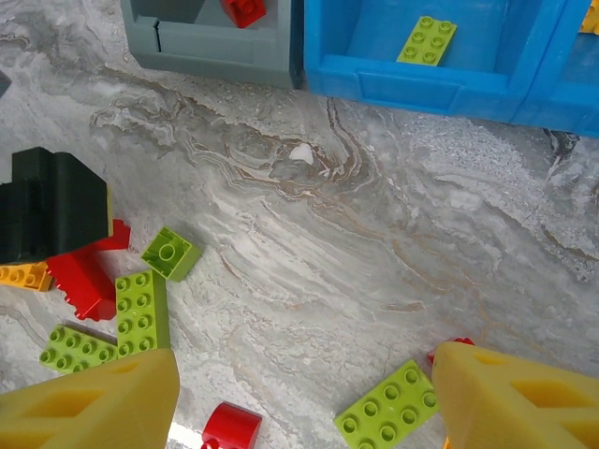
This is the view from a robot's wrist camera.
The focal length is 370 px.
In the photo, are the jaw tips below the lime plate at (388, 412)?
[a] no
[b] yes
a
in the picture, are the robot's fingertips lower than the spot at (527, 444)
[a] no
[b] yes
a
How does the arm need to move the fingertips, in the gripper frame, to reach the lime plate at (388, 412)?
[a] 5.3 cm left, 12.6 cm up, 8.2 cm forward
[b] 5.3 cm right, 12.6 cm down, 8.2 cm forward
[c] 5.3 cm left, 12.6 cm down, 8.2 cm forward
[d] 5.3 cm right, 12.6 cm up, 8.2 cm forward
b
